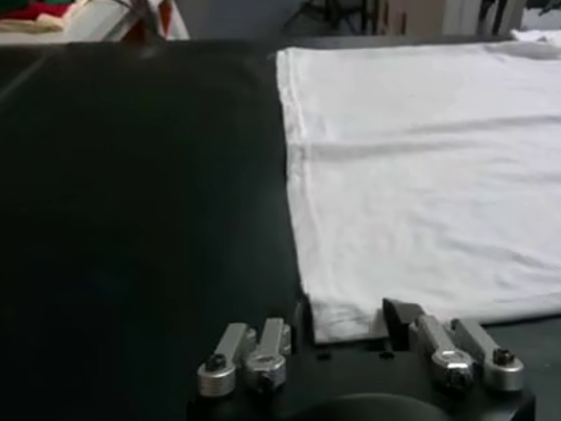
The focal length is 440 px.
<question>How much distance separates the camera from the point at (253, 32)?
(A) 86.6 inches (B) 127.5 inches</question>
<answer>(B) 127.5 inches</answer>
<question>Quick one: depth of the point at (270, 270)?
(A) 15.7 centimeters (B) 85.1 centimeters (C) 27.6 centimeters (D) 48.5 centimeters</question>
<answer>(C) 27.6 centimeters</answer>
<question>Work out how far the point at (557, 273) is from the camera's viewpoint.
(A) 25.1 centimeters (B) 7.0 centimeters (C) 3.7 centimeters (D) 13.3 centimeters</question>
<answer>(A) 25.1 centimeters</answer>
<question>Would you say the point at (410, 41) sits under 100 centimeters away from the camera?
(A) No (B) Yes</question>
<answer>(B) Yes</answer>
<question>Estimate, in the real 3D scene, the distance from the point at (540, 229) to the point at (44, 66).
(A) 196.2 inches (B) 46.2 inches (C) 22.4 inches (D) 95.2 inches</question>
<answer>(C) 22.4 inches</answer>
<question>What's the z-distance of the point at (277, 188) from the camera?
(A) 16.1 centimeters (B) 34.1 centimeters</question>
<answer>(B) 34.1 centimeters</answer>
